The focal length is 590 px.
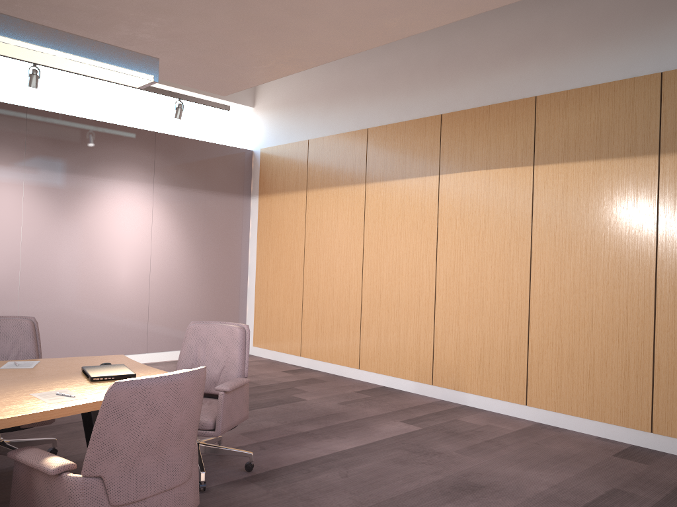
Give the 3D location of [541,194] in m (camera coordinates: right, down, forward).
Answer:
(1.89, -0.55, 5.44)

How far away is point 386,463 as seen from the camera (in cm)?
414

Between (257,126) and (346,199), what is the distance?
2280 millimetres

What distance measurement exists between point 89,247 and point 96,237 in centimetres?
15

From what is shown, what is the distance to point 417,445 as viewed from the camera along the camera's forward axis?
456 cm

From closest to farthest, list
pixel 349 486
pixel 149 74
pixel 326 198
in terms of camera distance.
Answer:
pixel 149 74
pixel 349 486
pixel 326 198

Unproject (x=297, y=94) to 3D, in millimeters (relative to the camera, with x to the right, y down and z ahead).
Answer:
(-570, -2202, 8084)

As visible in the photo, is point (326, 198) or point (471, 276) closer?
point (471, 276)

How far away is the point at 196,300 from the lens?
816cm

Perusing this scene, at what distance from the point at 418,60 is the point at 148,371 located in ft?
15.5

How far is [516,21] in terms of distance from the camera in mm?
5703

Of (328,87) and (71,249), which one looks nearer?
(71,249)

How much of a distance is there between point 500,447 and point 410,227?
2704 millimetres

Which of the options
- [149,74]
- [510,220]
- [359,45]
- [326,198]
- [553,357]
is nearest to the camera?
[149,74]

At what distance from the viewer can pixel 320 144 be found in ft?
25.2

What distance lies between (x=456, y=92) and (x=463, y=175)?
0.91 m

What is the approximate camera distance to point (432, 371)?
6267 millimetres

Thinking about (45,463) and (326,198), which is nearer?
(45,463)

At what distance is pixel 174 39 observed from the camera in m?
4.57

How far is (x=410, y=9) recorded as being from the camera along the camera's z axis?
12.7ft

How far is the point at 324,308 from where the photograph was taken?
7.52 m

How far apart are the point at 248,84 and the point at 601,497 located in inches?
177

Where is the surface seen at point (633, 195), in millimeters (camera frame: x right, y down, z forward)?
(2446, -485, 4858)
